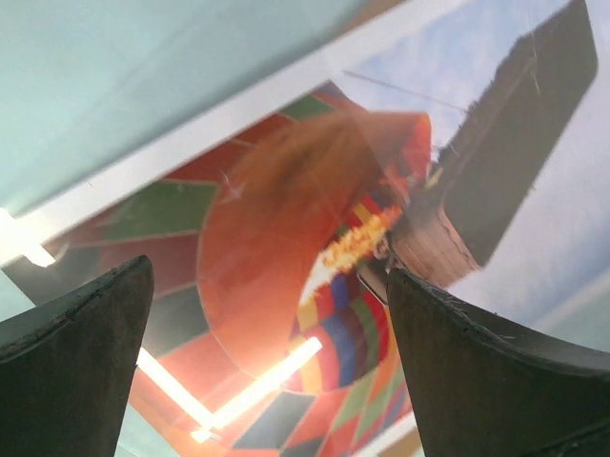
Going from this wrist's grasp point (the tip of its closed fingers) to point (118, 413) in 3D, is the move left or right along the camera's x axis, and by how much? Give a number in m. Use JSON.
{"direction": "left", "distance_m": 0.041}

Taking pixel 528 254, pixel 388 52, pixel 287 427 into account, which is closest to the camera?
pixel 388 52

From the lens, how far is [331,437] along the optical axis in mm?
311

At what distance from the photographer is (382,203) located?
261mm

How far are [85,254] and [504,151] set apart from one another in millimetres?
269

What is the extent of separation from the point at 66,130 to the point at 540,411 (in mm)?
198

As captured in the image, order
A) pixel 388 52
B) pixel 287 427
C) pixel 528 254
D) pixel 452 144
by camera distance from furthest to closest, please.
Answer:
pixel 528 254 > pixel 287 427 > pixel 452 144 > pixel 388 52

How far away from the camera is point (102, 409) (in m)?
0.10

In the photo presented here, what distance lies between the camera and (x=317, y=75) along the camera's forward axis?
0.716 ft

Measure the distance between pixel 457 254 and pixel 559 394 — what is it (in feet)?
0.81

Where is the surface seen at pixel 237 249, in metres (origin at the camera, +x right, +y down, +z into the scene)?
(-0.039, 0.012, 0.231)

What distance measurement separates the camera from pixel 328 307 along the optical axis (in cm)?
27.0

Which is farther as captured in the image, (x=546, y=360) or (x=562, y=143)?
(x=562, y=143)

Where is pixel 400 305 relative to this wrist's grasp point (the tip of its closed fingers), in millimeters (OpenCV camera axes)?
(45, 7, -12)

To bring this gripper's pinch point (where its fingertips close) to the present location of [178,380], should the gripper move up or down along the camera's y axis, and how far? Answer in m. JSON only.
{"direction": "down", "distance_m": 0.075}

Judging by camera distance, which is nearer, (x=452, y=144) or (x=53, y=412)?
(x=53, y=412)

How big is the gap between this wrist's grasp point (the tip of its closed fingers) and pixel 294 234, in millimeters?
95

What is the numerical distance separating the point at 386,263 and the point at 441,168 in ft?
0.23

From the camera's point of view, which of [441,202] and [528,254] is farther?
[528,254]

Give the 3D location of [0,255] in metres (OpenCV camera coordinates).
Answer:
(-0.145, 0.013, 0.183)

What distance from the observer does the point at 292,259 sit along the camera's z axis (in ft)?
0.81

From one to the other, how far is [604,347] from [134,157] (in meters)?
0.47

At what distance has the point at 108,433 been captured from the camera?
109 mm

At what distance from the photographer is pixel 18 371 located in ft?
0.22

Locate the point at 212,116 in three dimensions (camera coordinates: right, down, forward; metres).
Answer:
(-0.047, -0.056, 0.202)

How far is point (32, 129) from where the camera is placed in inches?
6.78

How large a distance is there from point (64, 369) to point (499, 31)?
28.2 cm
